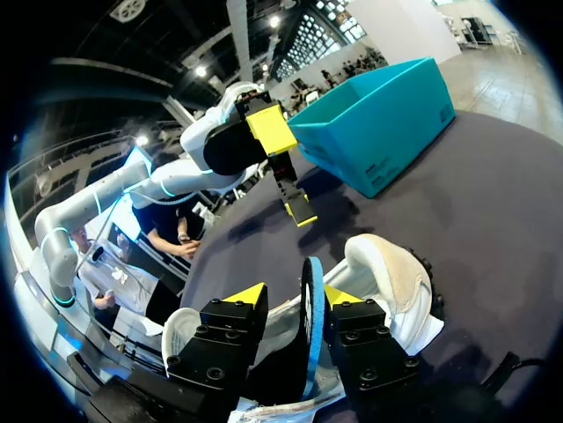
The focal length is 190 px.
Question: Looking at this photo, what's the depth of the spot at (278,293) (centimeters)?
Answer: 27.4 centimeters.

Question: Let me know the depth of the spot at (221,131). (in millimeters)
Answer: 197 millimeters.

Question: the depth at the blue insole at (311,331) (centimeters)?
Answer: 7.2 centimeters.

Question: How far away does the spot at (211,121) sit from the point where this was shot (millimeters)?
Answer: 299 millimeters.

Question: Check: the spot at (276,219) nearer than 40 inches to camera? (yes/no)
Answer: Yes.

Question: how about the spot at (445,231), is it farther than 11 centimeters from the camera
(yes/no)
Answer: Yes.

